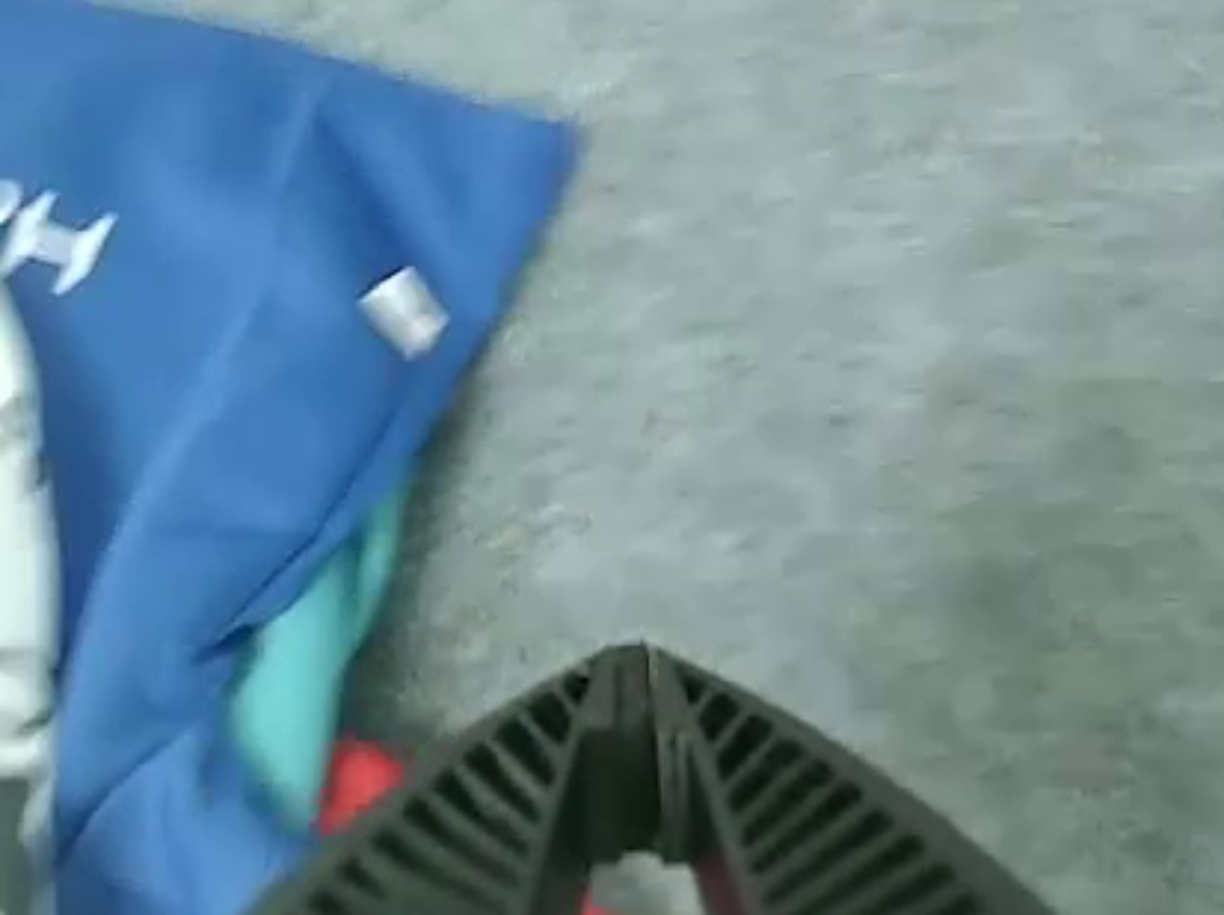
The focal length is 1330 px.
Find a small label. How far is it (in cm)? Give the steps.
Location: (401, 309)
Endpoints: (381, 281), (431, 347)
Apparent size = √((431 − 381)² + (347 − 281)²) = 83 px
Actual size ≈ 2.0 cm
Distance from the camera = focal length × actual size ÷ apparent size = 1330 × 2.0 ÷ 83 = 32.0 cm
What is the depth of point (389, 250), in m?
0.322
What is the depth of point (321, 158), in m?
0.331
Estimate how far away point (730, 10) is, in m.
0.364
